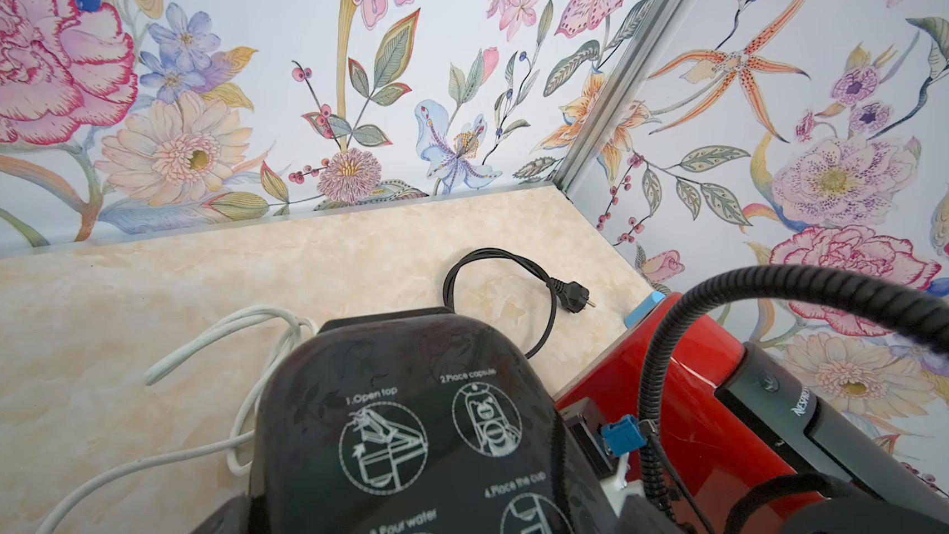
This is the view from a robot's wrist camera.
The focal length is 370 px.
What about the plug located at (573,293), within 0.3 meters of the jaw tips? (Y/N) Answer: N
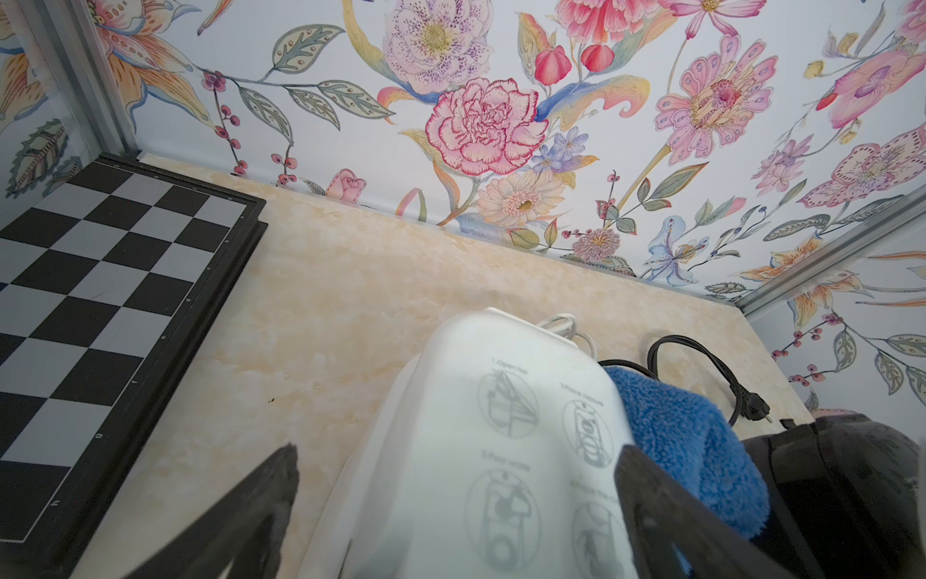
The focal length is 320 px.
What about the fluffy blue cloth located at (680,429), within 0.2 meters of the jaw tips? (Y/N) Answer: Y
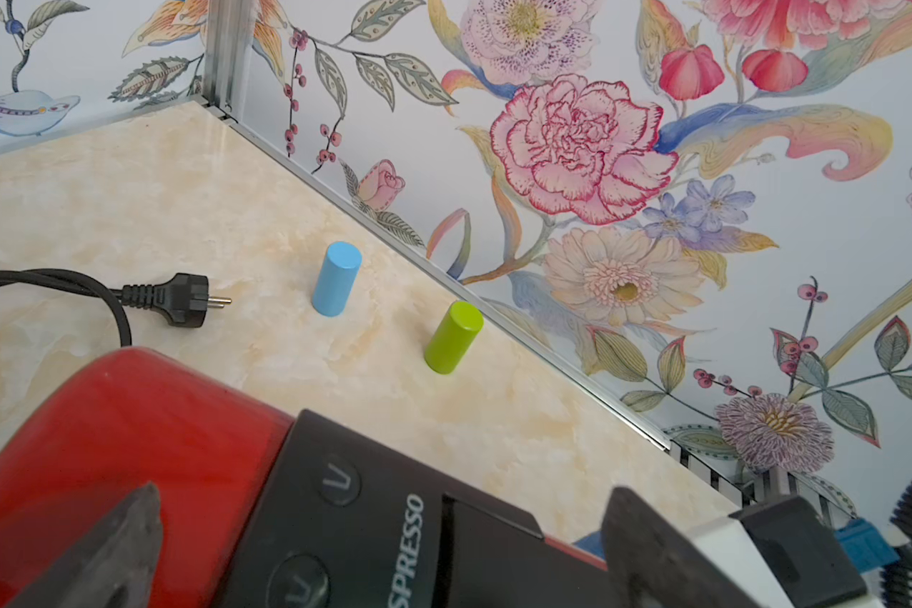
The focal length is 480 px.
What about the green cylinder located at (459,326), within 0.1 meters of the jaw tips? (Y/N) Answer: N
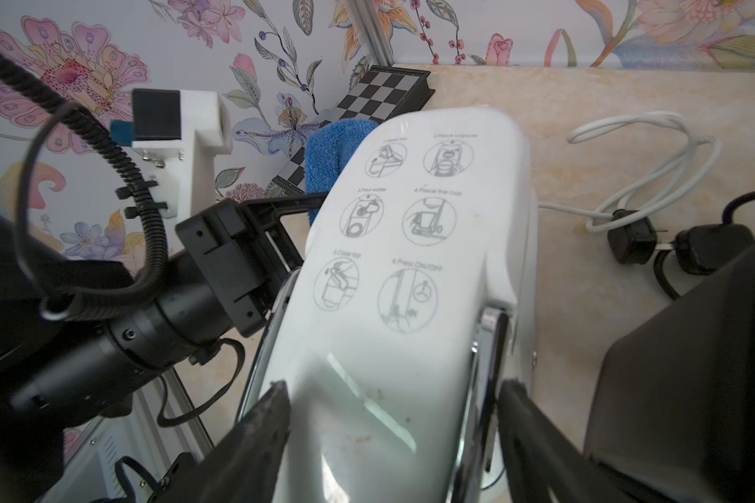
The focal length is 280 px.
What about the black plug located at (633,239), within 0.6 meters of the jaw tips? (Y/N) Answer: Y
